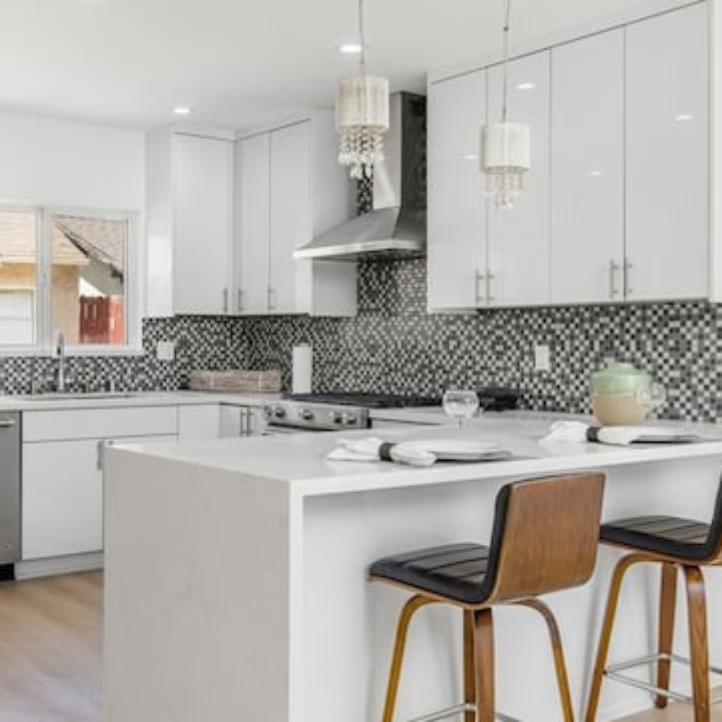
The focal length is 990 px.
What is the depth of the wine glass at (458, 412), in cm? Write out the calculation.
Opposite edges: (460, 389), (460, 431)
Actual size ≈ 12.6 cm
Size in the image = 431 − 389 = 42 px
Distance = focal length × actual size ÷ size in the image = 990 × 12.6 ÷ 42 = 297.0 cm
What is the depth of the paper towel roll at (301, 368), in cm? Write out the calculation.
Opposite edges: (302, 342), (301, 395)
Actual size ≈ 30.0 cm
Size in the image = √((302 − 301)² + (395 − 342)²) = 53 px
Distance = focal length × actual size ÷ size in the image = 990 × 30.0 ÷ 53 = 560.4 cm
